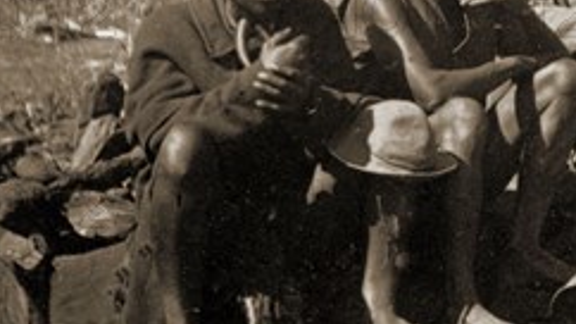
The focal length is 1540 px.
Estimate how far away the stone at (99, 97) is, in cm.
539.1
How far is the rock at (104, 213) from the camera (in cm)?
508.6
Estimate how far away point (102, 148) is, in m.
5.195
